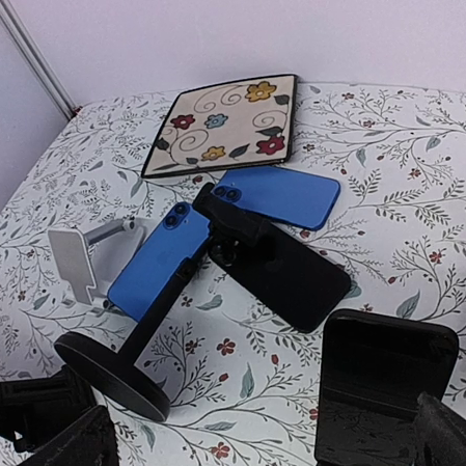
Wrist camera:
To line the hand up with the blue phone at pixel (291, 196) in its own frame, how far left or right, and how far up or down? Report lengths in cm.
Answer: Shift 3.4 cm to the right and 2.9 cm down.
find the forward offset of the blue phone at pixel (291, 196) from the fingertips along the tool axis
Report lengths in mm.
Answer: Something like 315 mm.
